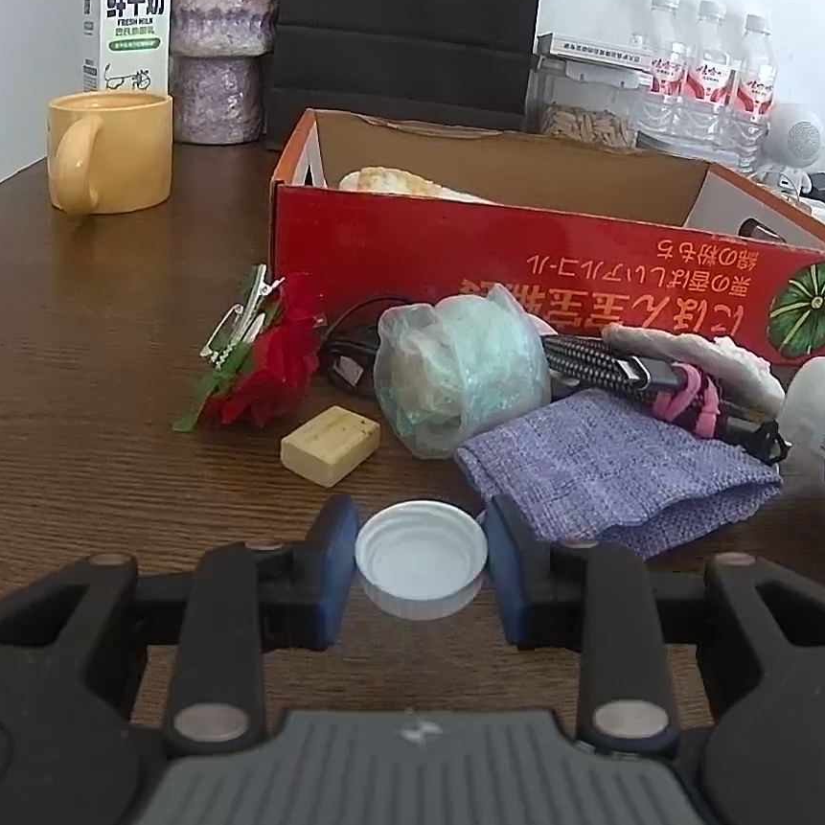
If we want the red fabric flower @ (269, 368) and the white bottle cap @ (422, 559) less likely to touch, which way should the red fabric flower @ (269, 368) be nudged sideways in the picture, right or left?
left
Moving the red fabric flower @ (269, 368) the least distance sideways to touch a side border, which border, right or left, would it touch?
left
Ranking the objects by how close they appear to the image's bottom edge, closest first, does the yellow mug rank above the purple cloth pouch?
no
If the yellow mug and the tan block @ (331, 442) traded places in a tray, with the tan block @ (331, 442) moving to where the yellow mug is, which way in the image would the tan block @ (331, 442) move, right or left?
left
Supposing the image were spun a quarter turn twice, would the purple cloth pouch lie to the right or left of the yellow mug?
left
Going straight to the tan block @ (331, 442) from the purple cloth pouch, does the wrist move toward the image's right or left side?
left
